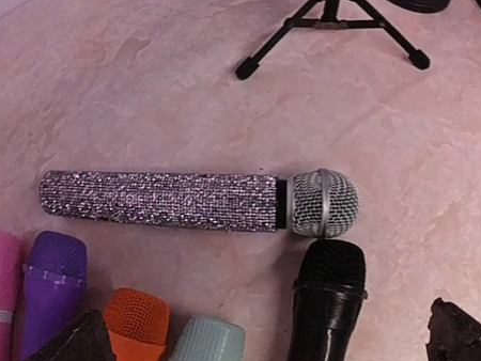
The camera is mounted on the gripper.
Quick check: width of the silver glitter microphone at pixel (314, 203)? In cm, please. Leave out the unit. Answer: 4
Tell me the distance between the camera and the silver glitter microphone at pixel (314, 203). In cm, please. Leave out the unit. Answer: 24
